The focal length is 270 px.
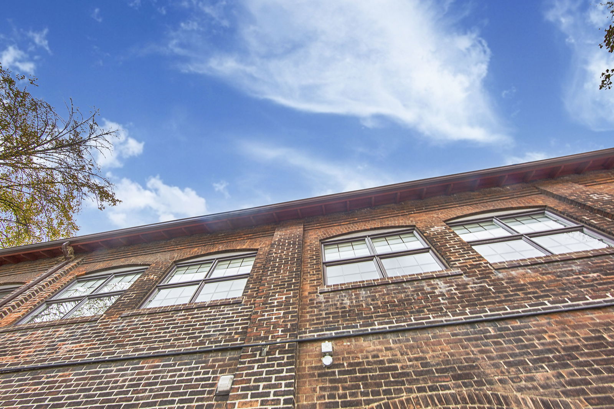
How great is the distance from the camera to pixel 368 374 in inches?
138

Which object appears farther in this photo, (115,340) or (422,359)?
(115,340)

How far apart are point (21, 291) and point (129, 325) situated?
433cm

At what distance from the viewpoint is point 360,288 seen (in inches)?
197

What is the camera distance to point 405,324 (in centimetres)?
412

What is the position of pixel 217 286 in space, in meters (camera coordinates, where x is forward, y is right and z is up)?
(6.25, -2.11, -1.92)

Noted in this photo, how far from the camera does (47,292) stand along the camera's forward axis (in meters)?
6.88

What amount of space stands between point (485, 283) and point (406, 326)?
5.81 ft

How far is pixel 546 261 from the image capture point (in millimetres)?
4848

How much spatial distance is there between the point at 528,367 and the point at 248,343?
3750 mm

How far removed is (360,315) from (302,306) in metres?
1.07

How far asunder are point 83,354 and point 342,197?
6.54 metres

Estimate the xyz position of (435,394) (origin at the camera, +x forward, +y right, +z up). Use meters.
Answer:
(3.12, 1.51, -2.24)

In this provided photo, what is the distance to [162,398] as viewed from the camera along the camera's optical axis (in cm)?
368

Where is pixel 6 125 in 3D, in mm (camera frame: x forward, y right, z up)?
(6926, -7844, 2060)

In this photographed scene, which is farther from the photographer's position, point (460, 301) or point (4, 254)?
point (4, 254)

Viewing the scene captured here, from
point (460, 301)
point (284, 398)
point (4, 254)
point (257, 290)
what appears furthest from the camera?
point (4, 254)

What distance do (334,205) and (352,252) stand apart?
181cm

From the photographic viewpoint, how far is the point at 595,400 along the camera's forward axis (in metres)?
2.84

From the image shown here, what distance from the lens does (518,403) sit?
2.95 m

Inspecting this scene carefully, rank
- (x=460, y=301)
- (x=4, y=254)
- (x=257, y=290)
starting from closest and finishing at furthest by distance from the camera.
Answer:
(x=460, y=301) < (x=257, y=290) < (x=4, y=254)

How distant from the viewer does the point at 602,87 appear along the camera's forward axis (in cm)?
584

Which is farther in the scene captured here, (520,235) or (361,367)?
(520,235)
